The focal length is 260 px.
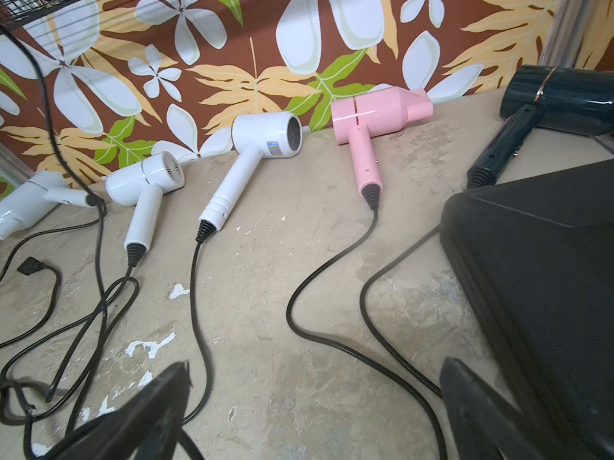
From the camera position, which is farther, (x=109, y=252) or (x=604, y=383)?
(x=109, y=252)

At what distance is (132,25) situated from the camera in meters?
0.461

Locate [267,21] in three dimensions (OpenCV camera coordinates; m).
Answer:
(-0.068, -0.335, 0.444)

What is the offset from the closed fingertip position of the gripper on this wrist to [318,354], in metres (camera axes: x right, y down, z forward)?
(0.008, 0.058, 0.147)

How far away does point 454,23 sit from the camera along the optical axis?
42.7 centimetres

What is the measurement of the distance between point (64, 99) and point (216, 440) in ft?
2.296

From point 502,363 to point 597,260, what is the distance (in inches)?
3.57

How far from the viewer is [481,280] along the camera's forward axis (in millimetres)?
194

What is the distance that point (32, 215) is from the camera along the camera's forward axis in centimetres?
57.2

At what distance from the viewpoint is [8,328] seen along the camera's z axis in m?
0.385

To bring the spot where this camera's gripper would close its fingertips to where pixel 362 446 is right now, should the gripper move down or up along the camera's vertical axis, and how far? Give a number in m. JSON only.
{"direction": "down", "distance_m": 0.100}

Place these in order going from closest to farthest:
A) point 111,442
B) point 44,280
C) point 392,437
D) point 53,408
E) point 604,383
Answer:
point 111,442, point 604,383, point 392,437, point 53,408, point 44,280

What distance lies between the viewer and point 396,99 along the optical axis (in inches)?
15.72

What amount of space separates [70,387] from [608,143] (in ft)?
2.249

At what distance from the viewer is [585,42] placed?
0.401 metres

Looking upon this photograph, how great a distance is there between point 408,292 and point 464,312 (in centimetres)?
5.0

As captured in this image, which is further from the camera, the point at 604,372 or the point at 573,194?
the point at 573,194

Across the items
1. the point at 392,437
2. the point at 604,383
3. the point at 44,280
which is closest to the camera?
the point at 604,383

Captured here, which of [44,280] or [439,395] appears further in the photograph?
[44,280]

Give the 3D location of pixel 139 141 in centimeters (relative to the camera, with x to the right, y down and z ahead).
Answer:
(-39.4, -19.5, 62.0)

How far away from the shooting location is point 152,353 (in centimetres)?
29.2

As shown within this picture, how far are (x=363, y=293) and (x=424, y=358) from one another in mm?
76

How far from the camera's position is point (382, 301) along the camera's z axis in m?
0.259

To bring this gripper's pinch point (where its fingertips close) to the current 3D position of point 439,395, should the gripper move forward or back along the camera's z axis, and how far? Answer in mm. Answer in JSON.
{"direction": "forward", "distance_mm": 101}

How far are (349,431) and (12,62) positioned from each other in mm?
819

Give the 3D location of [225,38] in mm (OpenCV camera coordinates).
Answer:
(-145, -320, 465)

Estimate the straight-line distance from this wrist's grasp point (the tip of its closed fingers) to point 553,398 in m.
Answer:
0.144
